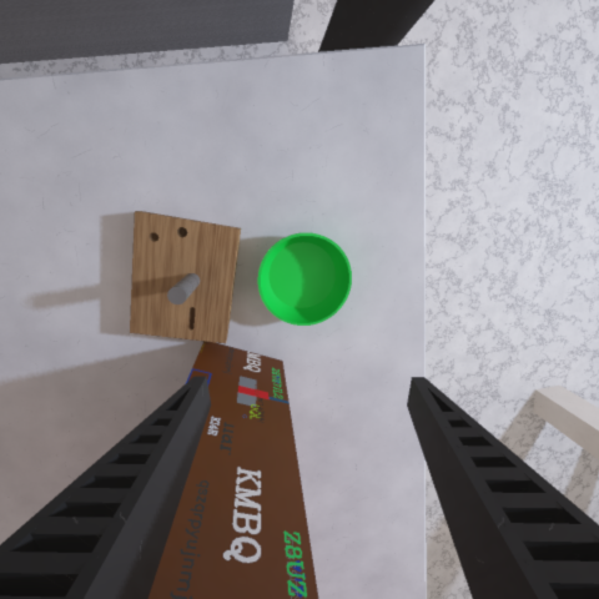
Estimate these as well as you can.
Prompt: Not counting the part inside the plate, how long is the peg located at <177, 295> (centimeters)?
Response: 4.7

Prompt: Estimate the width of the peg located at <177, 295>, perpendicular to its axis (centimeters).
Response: 1.2

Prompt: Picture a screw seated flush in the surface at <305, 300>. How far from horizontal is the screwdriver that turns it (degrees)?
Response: 89

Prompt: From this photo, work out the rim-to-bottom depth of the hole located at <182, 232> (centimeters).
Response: 0.9

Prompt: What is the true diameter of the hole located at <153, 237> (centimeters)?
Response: 0.7

